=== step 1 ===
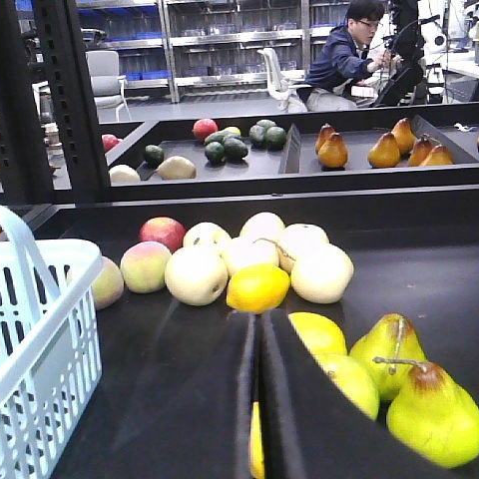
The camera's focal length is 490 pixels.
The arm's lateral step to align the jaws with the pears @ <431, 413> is 5.5 in right.
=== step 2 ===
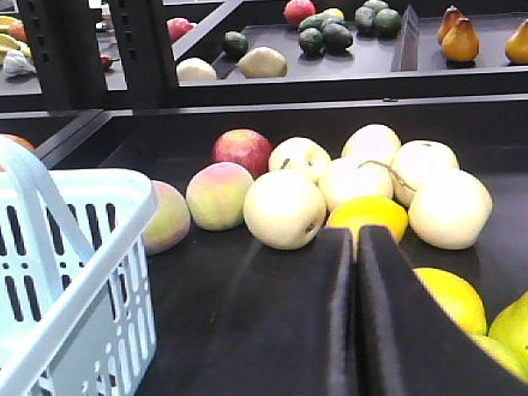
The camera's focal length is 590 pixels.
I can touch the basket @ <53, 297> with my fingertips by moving 6.3 in left, 5.2 in down and 6.7 in forward.
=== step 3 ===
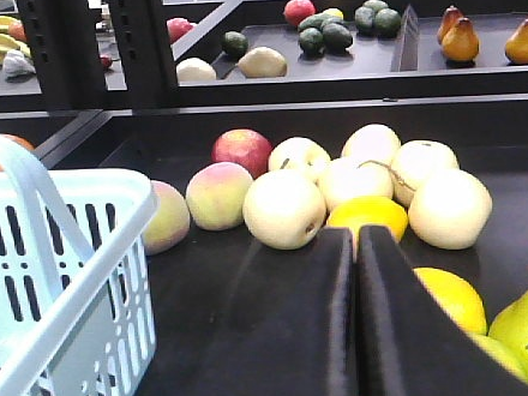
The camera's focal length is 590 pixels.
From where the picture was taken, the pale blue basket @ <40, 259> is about 12.8 in away.
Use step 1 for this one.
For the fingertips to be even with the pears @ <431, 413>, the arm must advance 8.1 in.
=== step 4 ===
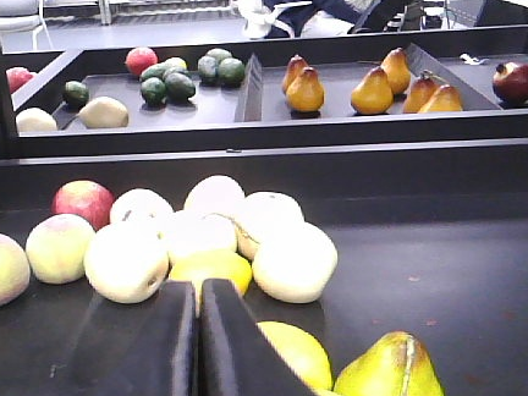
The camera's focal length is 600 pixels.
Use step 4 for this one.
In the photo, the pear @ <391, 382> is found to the right of the gripper.
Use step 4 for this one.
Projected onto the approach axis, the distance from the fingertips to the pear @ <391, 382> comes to 8.8 in.
